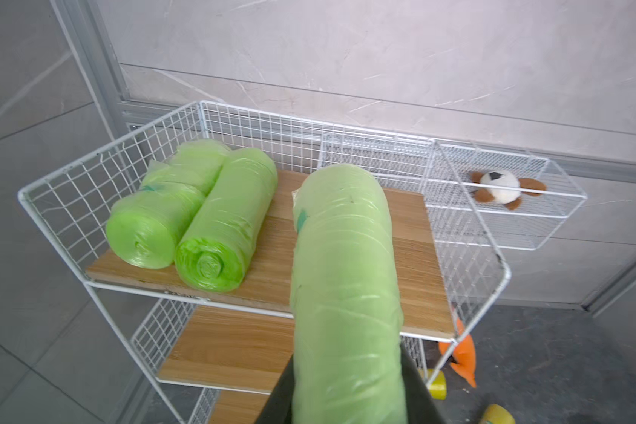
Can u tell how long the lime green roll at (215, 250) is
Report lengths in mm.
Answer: Estimated 138 millimetres.
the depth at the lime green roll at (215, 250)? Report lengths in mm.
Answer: It's 168 millimetres away.
